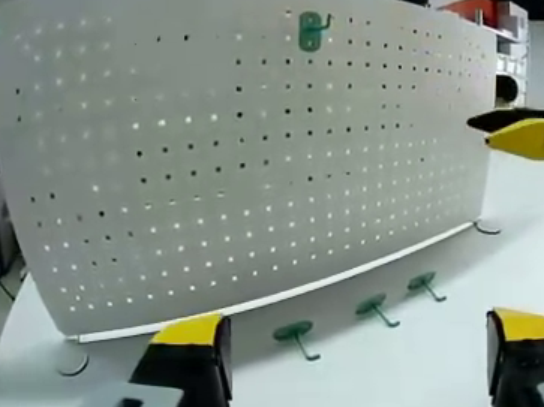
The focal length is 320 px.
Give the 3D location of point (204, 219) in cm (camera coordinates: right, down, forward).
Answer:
(-7.2, 1.7, 33.0)

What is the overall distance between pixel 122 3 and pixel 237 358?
361 millimetres

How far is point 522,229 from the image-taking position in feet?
1.520

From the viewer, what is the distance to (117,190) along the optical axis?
0.288 m

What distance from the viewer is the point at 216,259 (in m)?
0.350

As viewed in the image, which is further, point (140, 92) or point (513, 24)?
point (513, 24)

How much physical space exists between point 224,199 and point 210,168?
0.037 meters

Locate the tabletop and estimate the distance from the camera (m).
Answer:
(382, 403), 0.233 m

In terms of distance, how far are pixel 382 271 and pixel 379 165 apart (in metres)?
0.156

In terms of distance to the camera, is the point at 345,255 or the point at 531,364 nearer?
the point at 531,364

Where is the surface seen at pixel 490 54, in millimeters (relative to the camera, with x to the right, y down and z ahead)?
(363, -256, 402)

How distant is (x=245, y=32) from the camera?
277 millimetres

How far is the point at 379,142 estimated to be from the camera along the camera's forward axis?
1.236 ft

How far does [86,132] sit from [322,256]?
0.311 m

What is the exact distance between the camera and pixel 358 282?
415mm

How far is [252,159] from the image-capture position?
1.073 ft

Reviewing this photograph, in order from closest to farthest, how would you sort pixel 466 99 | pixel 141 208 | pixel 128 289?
pixel 141 208, pixel 128 289, pixel 466 99

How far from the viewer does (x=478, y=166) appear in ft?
1.560
